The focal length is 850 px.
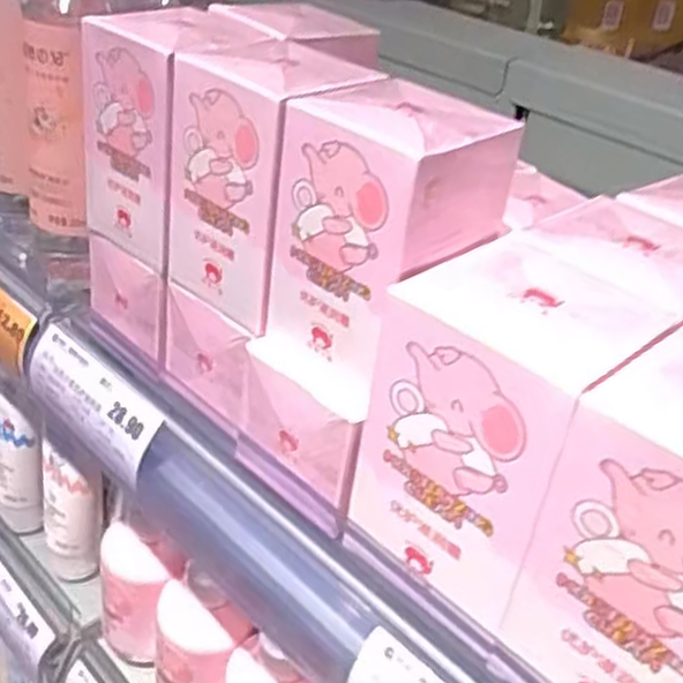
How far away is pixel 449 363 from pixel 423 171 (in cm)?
5.4

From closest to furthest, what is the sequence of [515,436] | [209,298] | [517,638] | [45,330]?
[515,436] → [517,638] → [209,298] → [45,330]

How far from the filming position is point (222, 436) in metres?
0.333

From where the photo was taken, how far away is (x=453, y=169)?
0.245m

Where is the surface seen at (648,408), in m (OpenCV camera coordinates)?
(0.074, 0.016, 0.209)

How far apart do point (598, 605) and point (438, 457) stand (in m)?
0.057

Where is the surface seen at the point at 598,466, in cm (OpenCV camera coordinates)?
(6.3, 3.1, 21.5)

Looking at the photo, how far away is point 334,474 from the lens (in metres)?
0.287

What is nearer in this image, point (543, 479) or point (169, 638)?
point (543, 479)

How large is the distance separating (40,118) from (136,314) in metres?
0.100

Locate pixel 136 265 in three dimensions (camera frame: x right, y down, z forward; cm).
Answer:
(-8.4, -3.1, 34.2)

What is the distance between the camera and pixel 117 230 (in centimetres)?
34.2

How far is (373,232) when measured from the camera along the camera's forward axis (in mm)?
251

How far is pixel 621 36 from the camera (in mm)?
795

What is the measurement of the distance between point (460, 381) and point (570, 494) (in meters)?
0.041

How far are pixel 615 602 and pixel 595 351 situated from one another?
0.213 feet

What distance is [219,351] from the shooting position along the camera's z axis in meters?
0.322

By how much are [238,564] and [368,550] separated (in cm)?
8.1

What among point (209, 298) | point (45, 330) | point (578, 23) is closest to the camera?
point (209, 298)

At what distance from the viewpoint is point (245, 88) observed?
0.875 ft

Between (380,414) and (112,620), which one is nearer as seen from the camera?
(380,414)

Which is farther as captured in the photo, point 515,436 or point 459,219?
point 459,219

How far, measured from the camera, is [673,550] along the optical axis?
0.208 metres
